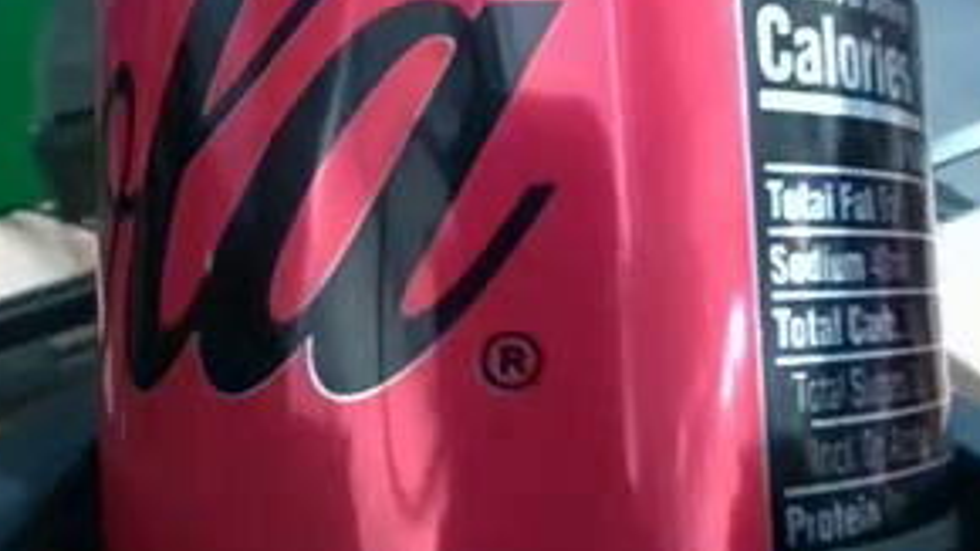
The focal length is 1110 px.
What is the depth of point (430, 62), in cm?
6.7
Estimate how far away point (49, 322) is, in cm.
56.6
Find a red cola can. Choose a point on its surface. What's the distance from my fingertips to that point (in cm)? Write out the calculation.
Where the fingertips would meet: at (537, 421), depth ≈ 10.9 cm
Red cola can: at (535, 525), depth ≈ 6.4 cm
Ahead = object depth − fingertip depth = 6.4 − 10.9 = -4.5 cm
Right of the fingertips ≈ -0.4 cm
Down from the fingertips ≈ -0.2 cm
Distance = √(ahead² + right² + down²) = √((-4.5)² + (-0.4)² + (-0.2)²) = 4.5 cm
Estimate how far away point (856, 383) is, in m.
0.070
